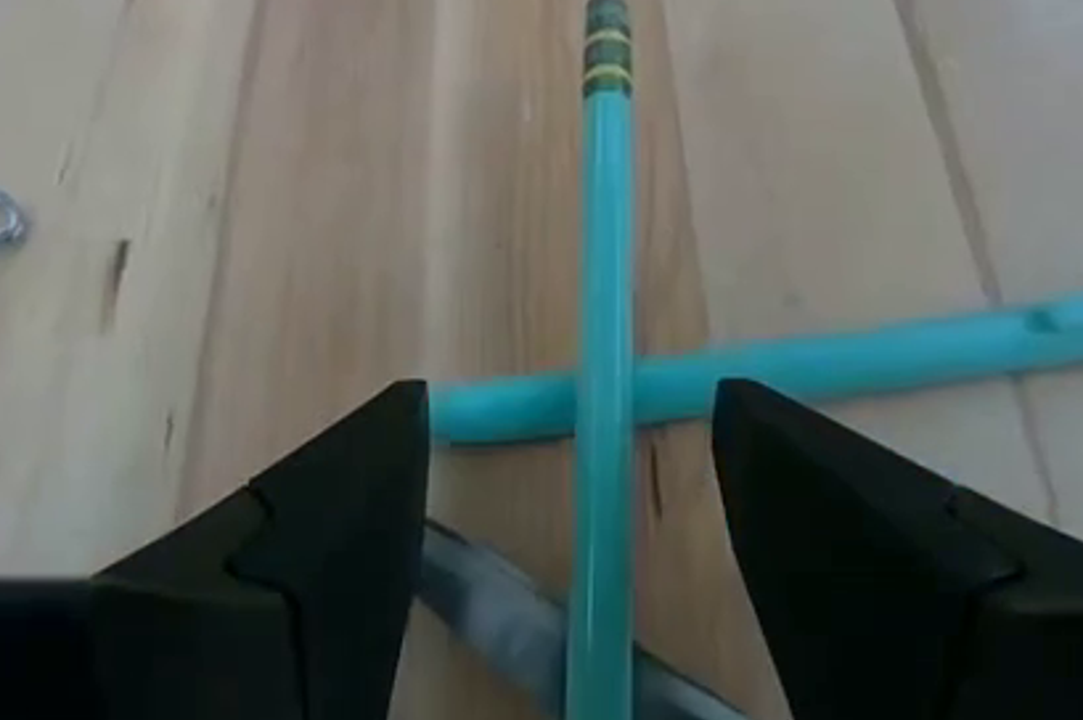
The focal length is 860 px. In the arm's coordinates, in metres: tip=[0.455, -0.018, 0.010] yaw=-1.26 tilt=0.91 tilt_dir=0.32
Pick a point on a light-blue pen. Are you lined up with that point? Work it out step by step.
Light-blue pen: at (891, 356)
Going straight down, the gripper lands at: (573, 451)
Gap right in the picture: about 0.046 m
Gap up in the picture: about 0.013 m
Picture right, in the arm's axes = (cos(yaw), sin(yaw)) = (cos(-1.26), sin(-1.26)) = (0.306, -0.952)
Picture up, in the arm's axes = (-sin(yaw), cos(yaw)) = (0.952, 0.306)
Move = gap right * picture right + gap up * picture up = 0.046 * (0.306, -0.952) + 0.013 * (0.952, 0.306) = (0.026, -0.040) m
Target = tip + move = (0.455, -0.018) + (0.026, -0.040) = (0.481, -0.058) m
Distance to move = sqrt(0.026^2 + (-0.040)^2) = 0.048 m
Lined up (within 0.02 m)? 0.048 >= 0.02, so no
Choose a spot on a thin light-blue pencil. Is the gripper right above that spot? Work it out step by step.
Thin light-blue pencil: at (599, 348)
Going straight down, the gripper lands at: (573, 451)
Gap right in the picture: about 0.005 m
Gap up in the picture: about 0.015 m
Picture right, in the arm's axes = (cos(yaw), sin(yaw)) = (cos(-1.26), sin(-1.26)) = (0.306, -0.952)
Picture up, in the arm's axes = (-sin(yaw), cos(yaw)) = (0.952, 0.306)
Move = gap right * picture right + gap up * picture up = 0.005 * (0.306, -0.952) + 0.015 * (0.952, 0.306) = (0.016, 0.000) m
Target = tip + move = (0.455, -0.018) + (0.016, 0.000) = (0.471, -0.018) m
Distance to move = sqrt(0.016^2 + 0.000^2) = 0.016 m
Lined up (within 0.02 m)? 0.016 < 0.02, so yes
